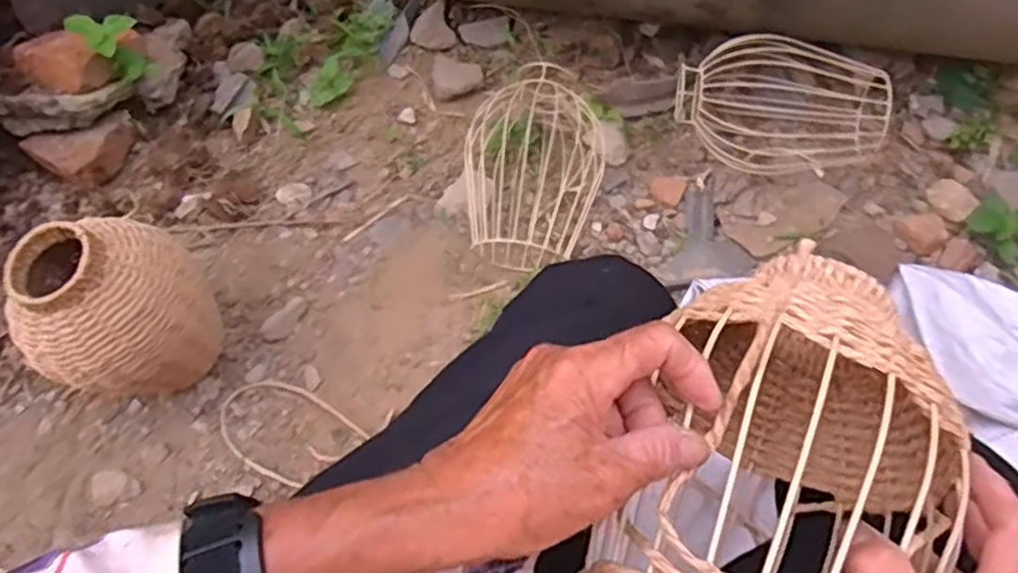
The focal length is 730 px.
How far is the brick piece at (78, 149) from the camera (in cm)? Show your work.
Endpoints: (25, 154), (134, 123)
Real size ≈ 16.6 cm
Size in pixels = √((134 - 25)² + (154 - 123)²) = 113 px
Distance = focal length × real size / size in pixels = 730 × 16.6 / 113 = 107.2 cm
